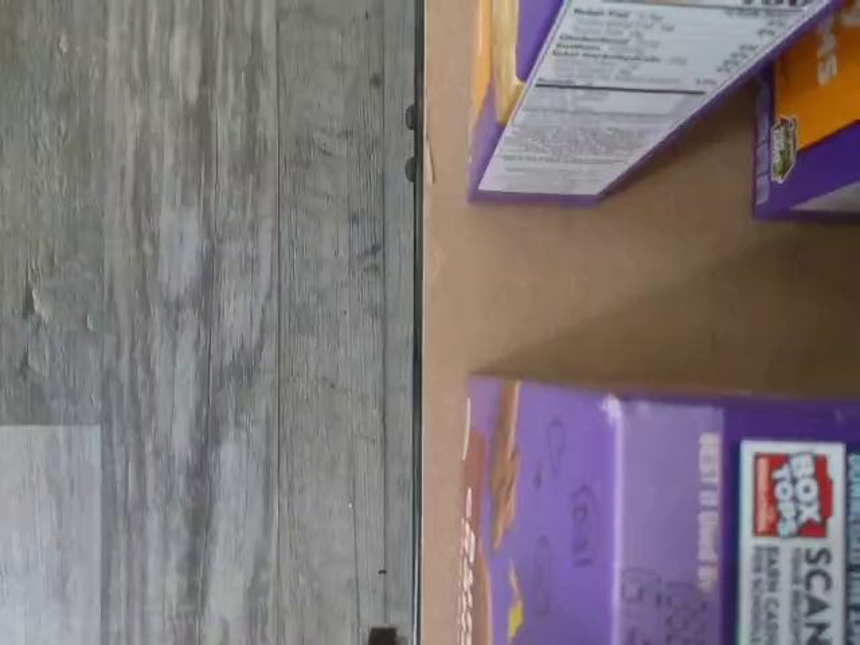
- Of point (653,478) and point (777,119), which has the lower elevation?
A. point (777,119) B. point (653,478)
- A. point (777,119)
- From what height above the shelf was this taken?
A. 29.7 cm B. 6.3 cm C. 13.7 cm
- A. 29.7 cm
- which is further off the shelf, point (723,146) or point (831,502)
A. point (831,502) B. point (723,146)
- A. point (831,502)
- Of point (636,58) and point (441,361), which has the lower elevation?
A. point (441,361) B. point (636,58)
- A. point (441,361)
